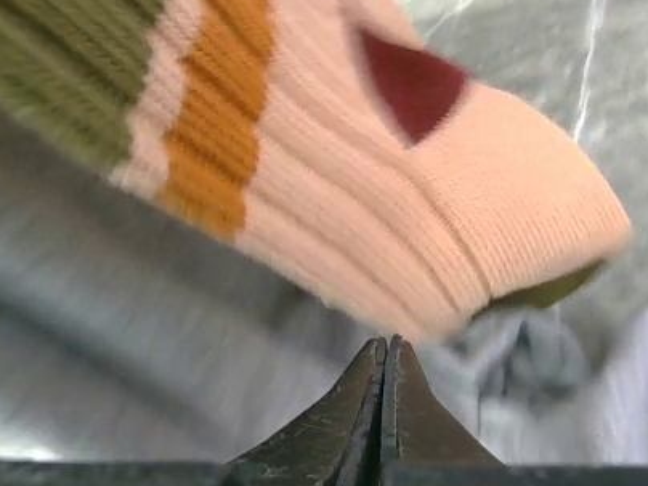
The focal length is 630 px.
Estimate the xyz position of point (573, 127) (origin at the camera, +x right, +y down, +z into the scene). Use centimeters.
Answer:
(12.1, -5.7, 29.7)

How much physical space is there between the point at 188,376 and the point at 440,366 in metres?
0.109

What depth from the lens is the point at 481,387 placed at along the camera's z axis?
0.225 m

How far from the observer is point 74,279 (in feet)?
0.407

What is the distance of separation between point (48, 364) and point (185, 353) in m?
0.029

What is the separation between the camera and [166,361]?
0.140 m

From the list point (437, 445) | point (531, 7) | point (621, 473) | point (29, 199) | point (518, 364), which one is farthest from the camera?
point (531, 7)

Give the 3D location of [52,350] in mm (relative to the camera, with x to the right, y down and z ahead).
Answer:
(-50, 20, 124)

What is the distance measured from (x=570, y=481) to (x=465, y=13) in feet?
1.150

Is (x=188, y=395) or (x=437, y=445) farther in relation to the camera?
(x=188, y=395)

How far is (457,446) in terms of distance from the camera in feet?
0.270

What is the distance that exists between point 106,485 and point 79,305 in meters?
0.096

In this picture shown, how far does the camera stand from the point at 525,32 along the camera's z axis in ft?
1.077

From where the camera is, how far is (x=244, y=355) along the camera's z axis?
0.161m

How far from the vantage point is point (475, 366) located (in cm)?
22.4

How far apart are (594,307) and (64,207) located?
0.216 metres

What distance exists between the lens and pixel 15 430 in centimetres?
11.8

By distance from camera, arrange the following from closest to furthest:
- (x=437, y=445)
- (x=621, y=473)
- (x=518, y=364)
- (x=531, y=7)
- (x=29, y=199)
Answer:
1. (x=621, y=473)
2. (x=437, y=445)
3. (x=29, y=199)
4. (x=518, y=364)
5. (x=531, y=7)

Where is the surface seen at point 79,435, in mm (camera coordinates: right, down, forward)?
(-47, 37, 126)

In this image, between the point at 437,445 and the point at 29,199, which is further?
the point at 29,199

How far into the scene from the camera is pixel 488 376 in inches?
8.96

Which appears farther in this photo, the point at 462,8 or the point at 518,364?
the point at 462,8

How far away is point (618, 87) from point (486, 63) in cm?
6.9
